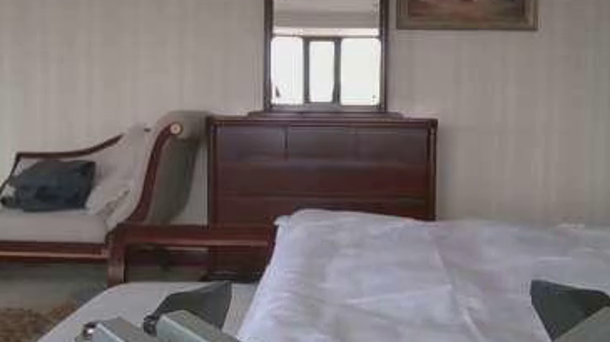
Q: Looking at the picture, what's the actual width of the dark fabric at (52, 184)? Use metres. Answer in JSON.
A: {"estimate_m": 0.267}
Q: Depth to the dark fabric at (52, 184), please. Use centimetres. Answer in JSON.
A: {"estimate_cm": 323.2}
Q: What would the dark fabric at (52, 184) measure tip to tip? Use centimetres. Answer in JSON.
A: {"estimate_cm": 40.8}
